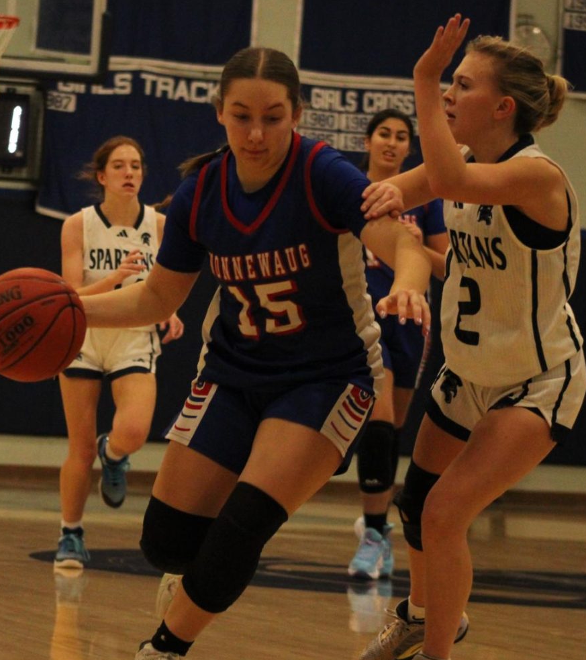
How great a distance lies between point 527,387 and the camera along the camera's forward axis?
22.2 ft

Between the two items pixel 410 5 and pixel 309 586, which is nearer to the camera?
pixel 309 586

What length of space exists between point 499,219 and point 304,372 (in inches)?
23.5

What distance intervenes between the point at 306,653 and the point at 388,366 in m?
3.91

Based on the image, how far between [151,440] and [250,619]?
10666 millimetres

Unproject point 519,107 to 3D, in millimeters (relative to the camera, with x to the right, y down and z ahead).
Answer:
(562, -552, 6909)

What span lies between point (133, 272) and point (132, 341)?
5.25ft

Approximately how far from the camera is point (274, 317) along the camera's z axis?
675 centimetres

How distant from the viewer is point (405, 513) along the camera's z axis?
23.9 ft

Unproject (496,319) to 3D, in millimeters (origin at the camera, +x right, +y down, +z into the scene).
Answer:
(496, -25, 6797)

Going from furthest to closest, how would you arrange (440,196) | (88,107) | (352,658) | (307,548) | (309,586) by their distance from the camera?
(88,107) > (307,548) > (309,586) > (352,658) > (440,196)

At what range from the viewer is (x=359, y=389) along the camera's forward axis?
6782 mm

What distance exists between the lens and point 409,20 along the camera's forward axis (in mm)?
20263

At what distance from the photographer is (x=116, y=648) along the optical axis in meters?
7.99

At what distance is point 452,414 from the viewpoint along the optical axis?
710cm

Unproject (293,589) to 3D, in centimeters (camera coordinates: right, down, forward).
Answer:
(0, 102, 1091)

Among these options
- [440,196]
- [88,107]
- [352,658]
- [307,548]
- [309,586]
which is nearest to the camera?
[440,196]

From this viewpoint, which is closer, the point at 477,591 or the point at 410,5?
the point at 477,591

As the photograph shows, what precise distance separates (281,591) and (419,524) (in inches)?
140

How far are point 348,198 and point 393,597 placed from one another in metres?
4.50

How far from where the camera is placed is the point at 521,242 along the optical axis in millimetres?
6700

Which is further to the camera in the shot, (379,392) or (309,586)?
(309,586)

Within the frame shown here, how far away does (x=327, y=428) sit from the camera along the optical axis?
6618 mm
